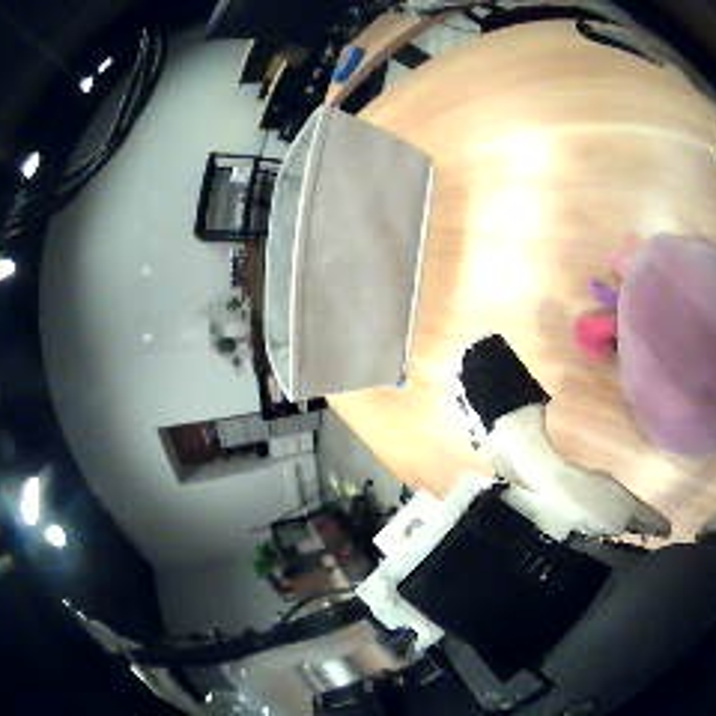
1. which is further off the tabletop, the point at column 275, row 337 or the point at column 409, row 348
the point at column 275, row 337
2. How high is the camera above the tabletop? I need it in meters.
0.21 m
